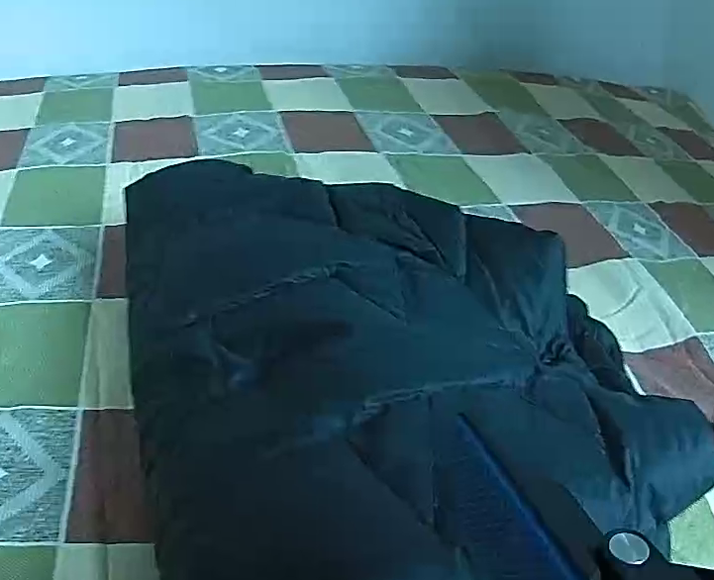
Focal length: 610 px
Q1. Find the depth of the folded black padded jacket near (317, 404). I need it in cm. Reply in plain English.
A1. The depth of the folded black padded jacket near (317, 404) is 25.0 centimeters.

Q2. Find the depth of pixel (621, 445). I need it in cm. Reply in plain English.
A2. The depth of pixel (621, 445) is 24.9 centimeters.

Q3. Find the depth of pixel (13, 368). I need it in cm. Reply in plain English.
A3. The depth of pixel (13, 368) is 36.7 centimeters.

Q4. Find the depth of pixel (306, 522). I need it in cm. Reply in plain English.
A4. The depth of pixel (306, 522) is 20.5 centimeters.

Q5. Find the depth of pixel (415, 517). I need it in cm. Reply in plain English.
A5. The depth of pixel (415, 517) is 20.7 centimeters.

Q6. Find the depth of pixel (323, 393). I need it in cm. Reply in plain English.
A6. The depth of pixel (323, 393) is 25.6 centimeters.

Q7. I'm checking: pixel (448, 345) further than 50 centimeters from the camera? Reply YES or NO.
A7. NO

